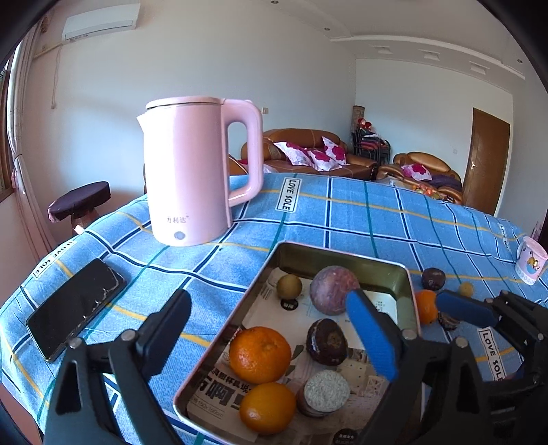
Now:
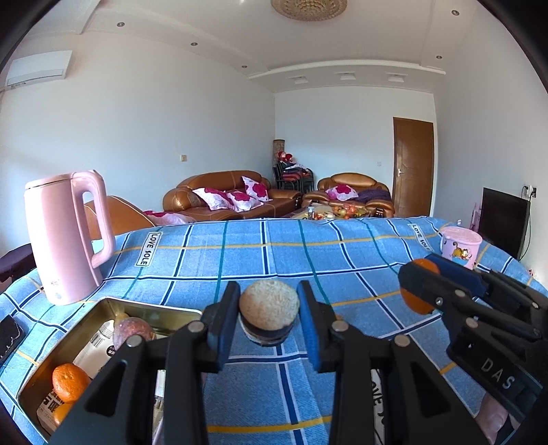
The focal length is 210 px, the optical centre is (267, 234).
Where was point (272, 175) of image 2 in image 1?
[350, 140]
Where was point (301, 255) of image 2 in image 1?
[430, 228]
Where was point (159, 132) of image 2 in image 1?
[240, 82]
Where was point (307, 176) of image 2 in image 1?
[384, 148]
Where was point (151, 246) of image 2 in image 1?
[291, 191]
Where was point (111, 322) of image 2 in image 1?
[277, 269]
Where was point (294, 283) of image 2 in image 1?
[430, 252]
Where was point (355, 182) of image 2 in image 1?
[430, 165]
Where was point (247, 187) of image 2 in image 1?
[326, 147]
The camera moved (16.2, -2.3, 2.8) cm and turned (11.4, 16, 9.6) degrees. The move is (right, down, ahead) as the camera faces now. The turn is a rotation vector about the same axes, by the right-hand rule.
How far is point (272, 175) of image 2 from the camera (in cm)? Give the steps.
Same point in image 1: (350, 140)
Lens distortion: too large to triangulate
Estimated depth ≈ 439.7 cm
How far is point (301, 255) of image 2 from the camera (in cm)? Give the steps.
Same point in image 1: (430, 228)
Lens distortion: too large to triangulate
Estimated depth ≈ 37.6 cm
